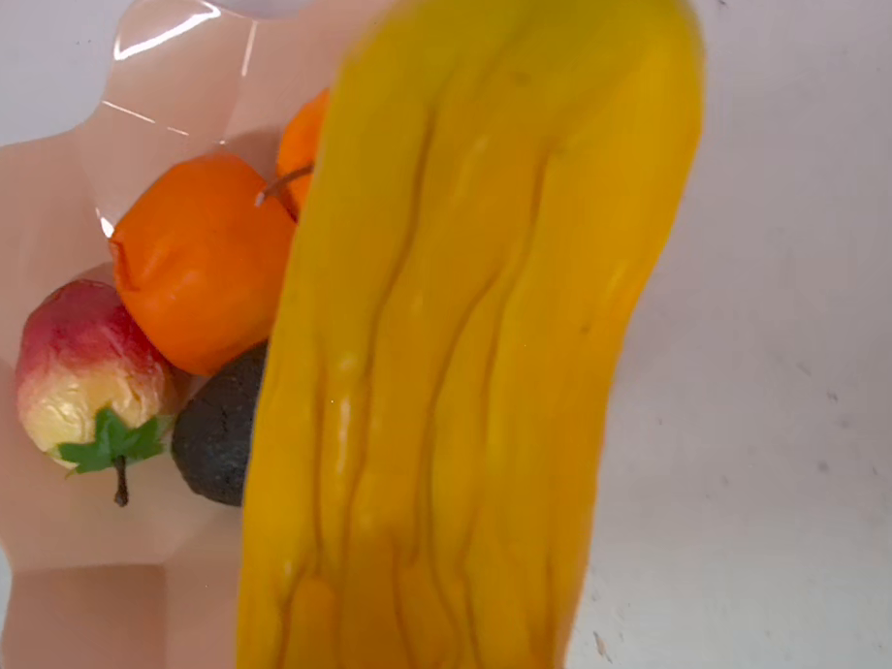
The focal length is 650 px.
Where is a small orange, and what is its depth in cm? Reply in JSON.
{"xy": [200, 243], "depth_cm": 22.1}
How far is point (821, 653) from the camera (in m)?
0.203
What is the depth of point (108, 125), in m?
0.273
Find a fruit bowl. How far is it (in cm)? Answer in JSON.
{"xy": [122, 579], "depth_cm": 23.4}
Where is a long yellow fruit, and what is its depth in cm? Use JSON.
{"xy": [510, 135], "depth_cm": 7.0}
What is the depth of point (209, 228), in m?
0.223
